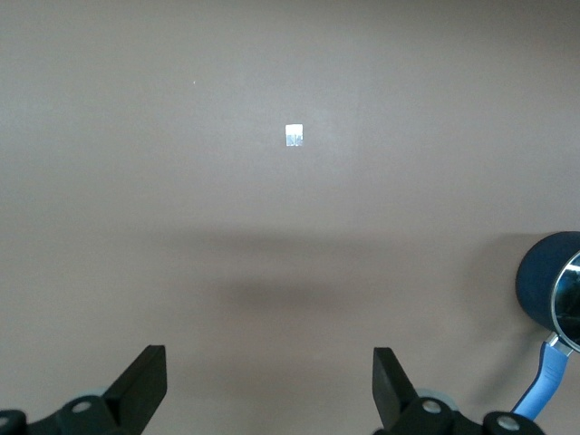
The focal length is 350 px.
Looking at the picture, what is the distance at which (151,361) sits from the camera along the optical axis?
0.135 m

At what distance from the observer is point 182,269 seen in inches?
21.40

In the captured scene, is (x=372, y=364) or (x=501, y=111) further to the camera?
(x=372, y=364)

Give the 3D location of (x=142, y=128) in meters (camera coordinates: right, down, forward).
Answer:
(-0.219, -0.136, 0.511)

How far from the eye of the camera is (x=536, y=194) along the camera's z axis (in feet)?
1.728

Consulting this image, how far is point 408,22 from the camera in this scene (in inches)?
19.27

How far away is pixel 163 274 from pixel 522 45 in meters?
0.625

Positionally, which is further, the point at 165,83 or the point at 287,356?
the point at 287,356

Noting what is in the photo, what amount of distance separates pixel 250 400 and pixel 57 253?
0.386 meters

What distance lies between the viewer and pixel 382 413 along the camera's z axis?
5.07 inches

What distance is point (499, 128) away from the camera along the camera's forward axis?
512mm

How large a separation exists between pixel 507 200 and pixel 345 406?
16.44 inches

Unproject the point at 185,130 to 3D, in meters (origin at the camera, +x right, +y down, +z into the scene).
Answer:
(-0.157, -0.133, 0.511)

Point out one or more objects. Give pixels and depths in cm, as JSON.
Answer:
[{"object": "small white tag", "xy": [294, 136], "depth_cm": 51.3}]

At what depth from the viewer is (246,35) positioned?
19.35 inches

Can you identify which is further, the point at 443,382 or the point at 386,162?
the point at 443,382

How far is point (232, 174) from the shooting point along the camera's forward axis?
52.1 centimetres

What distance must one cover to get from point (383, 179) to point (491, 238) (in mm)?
193
